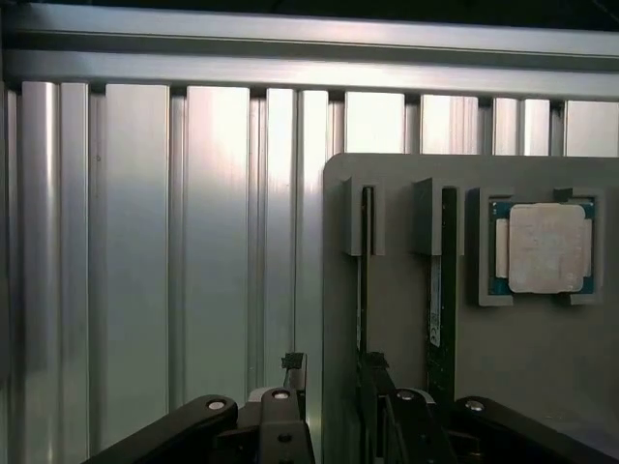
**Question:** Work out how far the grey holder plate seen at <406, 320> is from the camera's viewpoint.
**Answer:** About 19.2 cm from the camera.

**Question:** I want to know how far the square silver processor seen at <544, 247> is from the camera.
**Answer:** The camera is 18.2 cm from the square silver processor seen at <544, 247>.

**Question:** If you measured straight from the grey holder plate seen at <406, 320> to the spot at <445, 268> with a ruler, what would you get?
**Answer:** approx 3.6 cm

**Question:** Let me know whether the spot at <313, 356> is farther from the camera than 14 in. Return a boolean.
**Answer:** false

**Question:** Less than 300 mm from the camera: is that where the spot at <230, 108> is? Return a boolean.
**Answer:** true

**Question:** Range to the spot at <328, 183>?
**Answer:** That's 19.2 cm.

